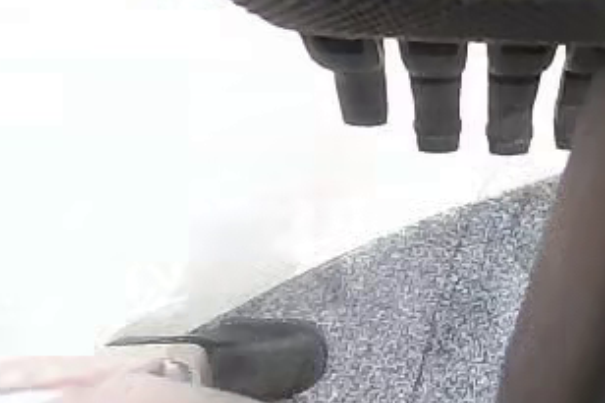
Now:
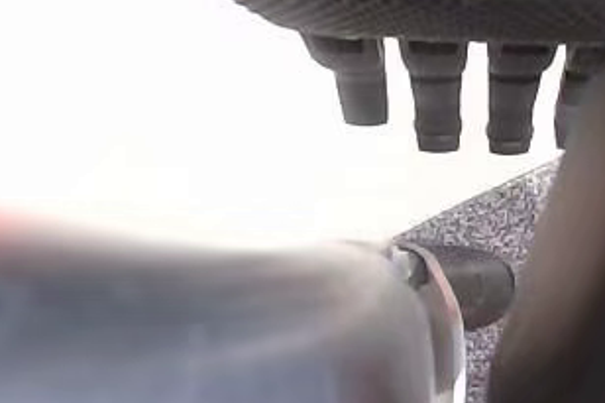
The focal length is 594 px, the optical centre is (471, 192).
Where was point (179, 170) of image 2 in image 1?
[7, 268]
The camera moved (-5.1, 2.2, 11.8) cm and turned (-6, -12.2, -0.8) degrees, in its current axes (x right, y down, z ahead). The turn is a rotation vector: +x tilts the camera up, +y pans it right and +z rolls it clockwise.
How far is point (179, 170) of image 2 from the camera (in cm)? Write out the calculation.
In image 1: (7, 268)
Lens distortion: small
With the camera's turn undone = (7, 268) rotated by (6, 12.2, 0.8) degrees = (186, 195)
Parallax in y = 195 - 170 = 25 px
Pixels from centre = 195 - 192 = 3 px
Depth = (focal length × move down - pixels from centre × move ahead) / parallax = (594 × 2.2 - 3 × 11.8) / 25 = (1306.8 - 35.4) / 25 = 1271.4 / 25 = 50.9 cm
